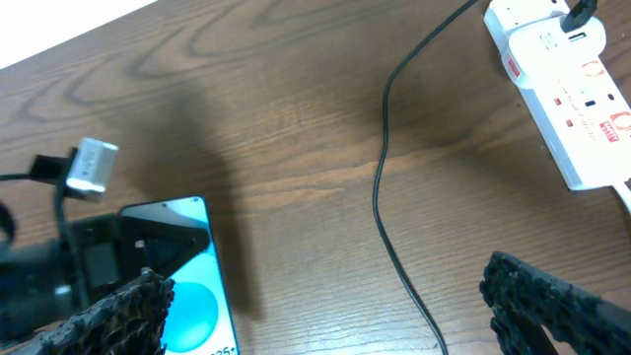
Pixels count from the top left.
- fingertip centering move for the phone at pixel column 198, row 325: Left by 3.9 inches, then down by 6.4 inches
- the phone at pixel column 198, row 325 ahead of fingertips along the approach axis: 4.9 inches
